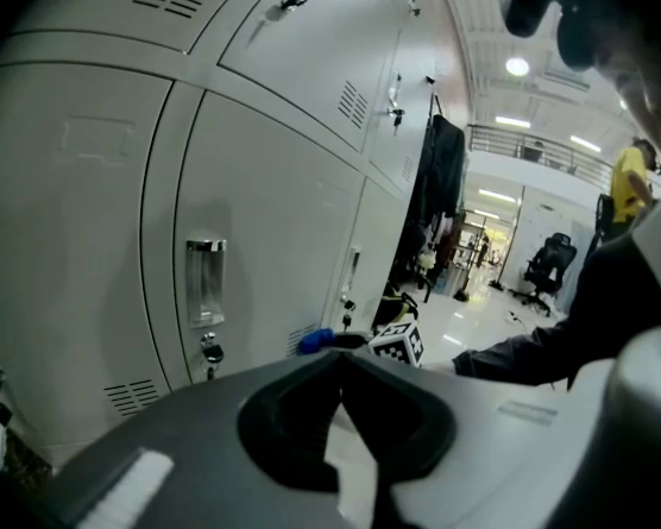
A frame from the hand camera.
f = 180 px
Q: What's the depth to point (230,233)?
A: Approximately 7.2 inches.
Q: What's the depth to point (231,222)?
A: Approximately 7.1 inches.
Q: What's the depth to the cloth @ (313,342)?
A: Approximately 13.4 inches.
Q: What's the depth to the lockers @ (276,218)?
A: Approximately 8.7 inches.
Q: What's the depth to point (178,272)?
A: Approximately 6.0 inches.
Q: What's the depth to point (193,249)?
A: Approximately 6.2 inches.
